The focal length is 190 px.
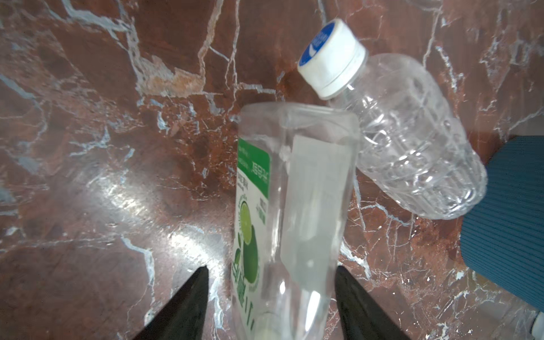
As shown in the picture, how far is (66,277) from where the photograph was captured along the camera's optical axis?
10.9 centimetres

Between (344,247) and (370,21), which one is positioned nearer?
(370,21)

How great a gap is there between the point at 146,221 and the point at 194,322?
65 mm

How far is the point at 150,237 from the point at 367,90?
5.87 inches

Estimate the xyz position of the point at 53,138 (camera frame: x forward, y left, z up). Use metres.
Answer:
(0.095, 0.109, 0.014)

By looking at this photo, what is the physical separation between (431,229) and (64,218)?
1.099ft

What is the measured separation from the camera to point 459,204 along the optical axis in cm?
13.5

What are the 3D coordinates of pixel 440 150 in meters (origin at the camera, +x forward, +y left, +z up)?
(0.112, -0.100, 0.010)

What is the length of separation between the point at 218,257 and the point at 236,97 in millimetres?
106

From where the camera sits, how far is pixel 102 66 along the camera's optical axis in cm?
9.7

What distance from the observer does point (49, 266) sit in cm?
10.5

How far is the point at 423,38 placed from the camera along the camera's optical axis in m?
0.167

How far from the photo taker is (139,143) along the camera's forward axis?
0.109m

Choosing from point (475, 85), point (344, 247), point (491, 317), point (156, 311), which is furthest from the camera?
point (491, 317)

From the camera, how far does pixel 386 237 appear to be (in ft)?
0.667

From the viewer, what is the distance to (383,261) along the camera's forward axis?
0.210 m

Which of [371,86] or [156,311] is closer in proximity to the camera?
[371,86]
